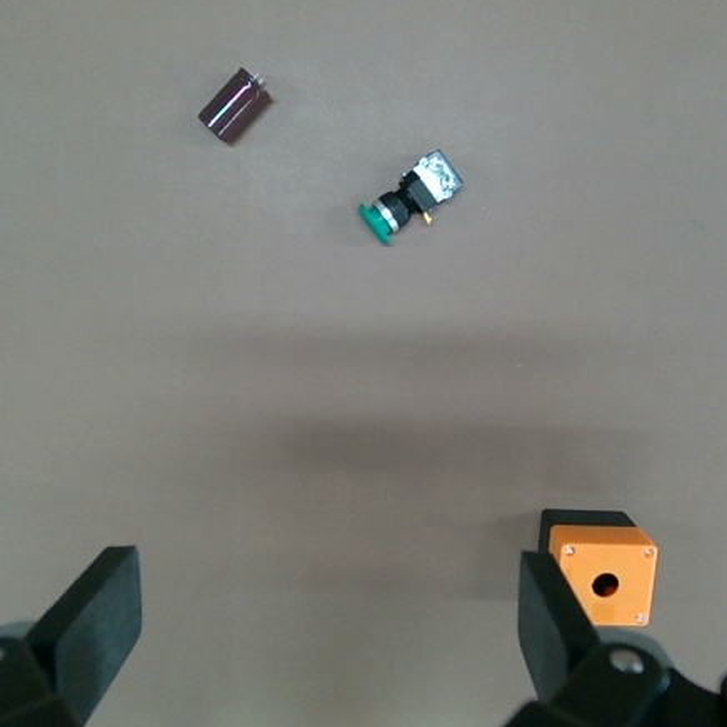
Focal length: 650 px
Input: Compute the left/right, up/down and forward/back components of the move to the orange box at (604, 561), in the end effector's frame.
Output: Right 19.5 cm, then down 16.4 cm, then forward 32.9 cm.
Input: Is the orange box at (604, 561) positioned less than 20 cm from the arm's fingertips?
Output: No.
